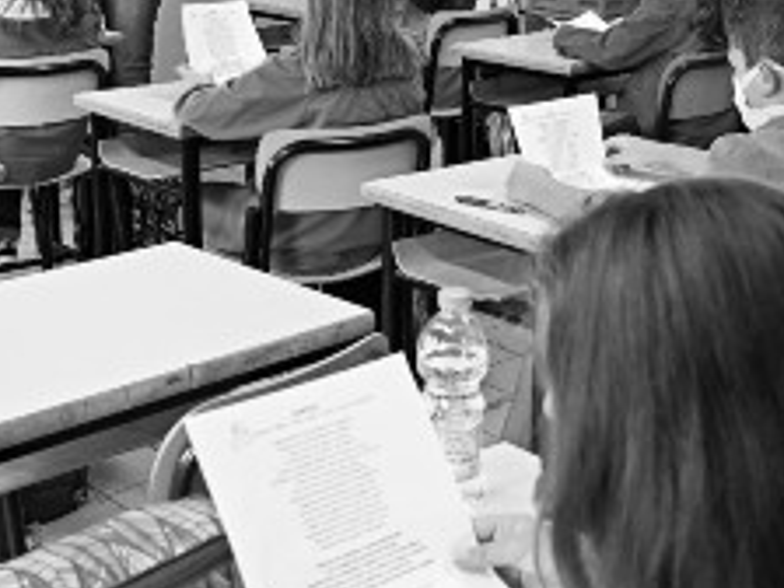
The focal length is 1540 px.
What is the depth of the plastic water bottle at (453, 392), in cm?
195.9
